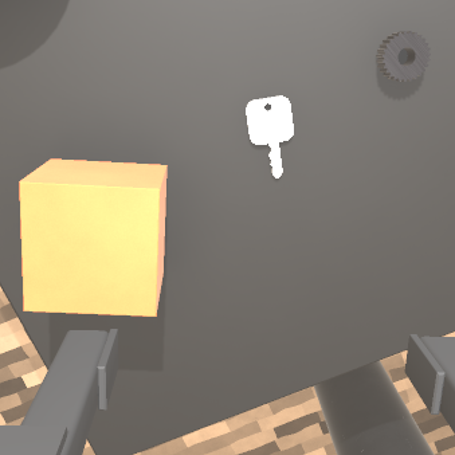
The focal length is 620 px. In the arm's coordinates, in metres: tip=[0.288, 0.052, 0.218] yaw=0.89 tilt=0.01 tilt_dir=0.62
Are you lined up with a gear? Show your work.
Gear: pixel (412, 62)
Where the gripper would land: (233, 207)
Offset right in the image ~ 0.088 m
Offset up in the image ~ 0.080 m
Image right, in the arm's axes = (cos(yaw), sin(yaw)) = (cos(0.89), sin(0.89)) = (0.629, 0.777)
Image up, in the arm's axes = (-sin(yaw), cos(yaw)) = (-0.777, 0.629)
Move = offset right * image right + offset up * image up = 0.088 * (0.629, 0.777) + 0.080 * (-0.777, 0.629) = (-0.007, 0.119) m
Goal = tip + move = (0.288, 0.052) + (-0.007, 0.119) = (0.281, 0.171) m
Length of the move = sqrt((-0.007)**2 + 0.119**2) = 0.119 m
Lined up (within 0.02 m)? 0.119 >= 0.02, so no
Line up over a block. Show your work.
Block: pixel (93, 238)
Where the gripper would land: (233, 207)
Offset right in the image ~ -0.067 m
Offset up in the image ~ 0.000 m
Image right, in the arm's axes = (cos(yaw), sin(yaw)) = (cos(0.89), sin(0.89)) = (0.629, 0.777)
Image up, in the arm's axes = (-sin(yaw), cos(yaw)) = (-0.777, 0.629)
Move = offset right * image right + offset up * image up = -0.067 * (0.629, 0.777) + 0.000 * (-0.777, 0.629) = (-0.042, -0.052) m
Goal = tip + move = (0.288, 0.052) + (-0.042, -0.052) = (0.246, 0.000) m
Length of the move = sqrt((-0.042)**2 + (-0.052)**2) = 0.067 m
Lined up already (within 0.02 m)? 0.067 >= 0.02, so no
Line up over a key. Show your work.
Key: pixel (270, 126)
Where the gripper would land: (233, 207)
Offset right in the image ~ 0.018 m
Offset up in the image ~ 0.046 m
Image right, in the arm's axes = (cos(yaw), sin(yaw)) = (cos(0.89), sin(0.89)) = (0.629, 0.777)
Image up, in the arm's axes = (-sin(yaw), cos(yaw)) = (-0.777, 0.629)
Move = offset right * image right + offset up * image up = 0.018 * (0.629, 0.777) + 0.046 * (-0.777, 0.629) = (-0.024, 0.043) m
Goal = tip + move = (0.288, 0.052) + (-0.024, 0.043) = (0.264, 0.095) m
Length of the move = sqrt((-0.024)**2 + 0.043**2) = 0.049 m
Lined up already (within 0.02 m)? 0.049 >= 0.02, so no
